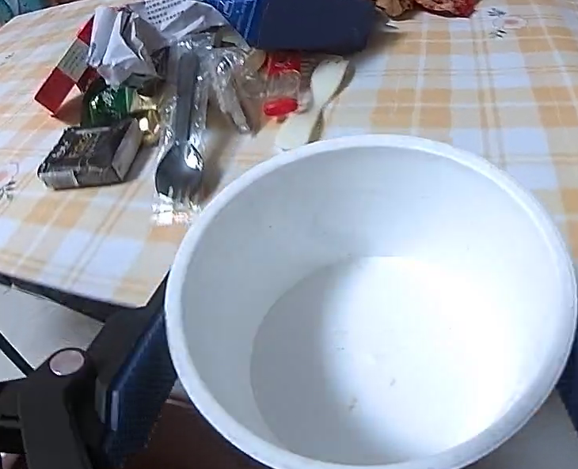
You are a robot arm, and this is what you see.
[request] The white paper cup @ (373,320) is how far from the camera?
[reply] 12.3 centimeters
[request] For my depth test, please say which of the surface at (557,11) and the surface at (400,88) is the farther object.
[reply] the surface at (557,11)
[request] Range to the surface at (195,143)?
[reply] 27.9 centimeters
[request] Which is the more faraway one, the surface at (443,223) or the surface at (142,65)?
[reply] the surface at (142,65)
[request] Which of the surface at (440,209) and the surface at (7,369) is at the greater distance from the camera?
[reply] the surface at (7,369)
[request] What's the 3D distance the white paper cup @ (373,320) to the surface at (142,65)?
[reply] 21.6 centimeters
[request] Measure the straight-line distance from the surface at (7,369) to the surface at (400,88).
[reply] 90.1 centimeters
